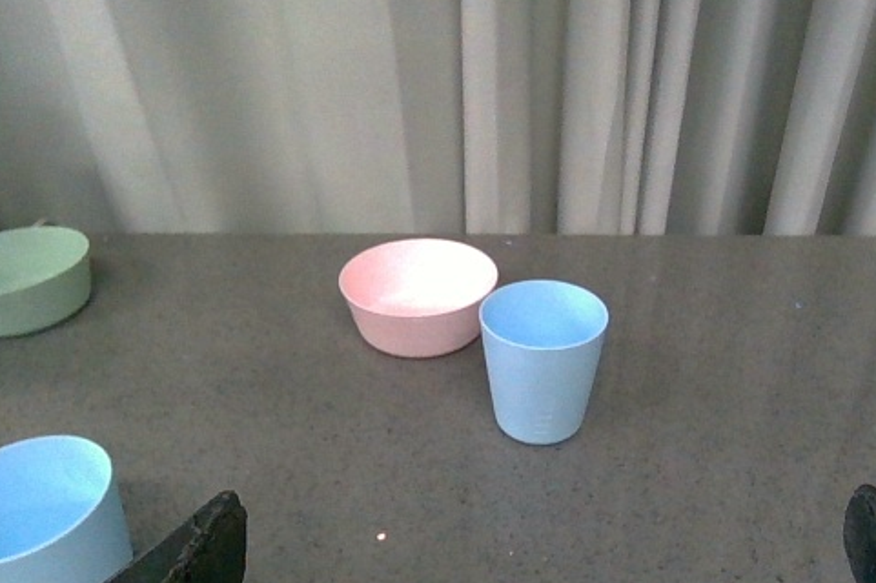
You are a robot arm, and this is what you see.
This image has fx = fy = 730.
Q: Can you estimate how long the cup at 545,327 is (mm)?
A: 104
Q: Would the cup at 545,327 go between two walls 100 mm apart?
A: yes
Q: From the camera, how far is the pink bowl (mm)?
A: 609
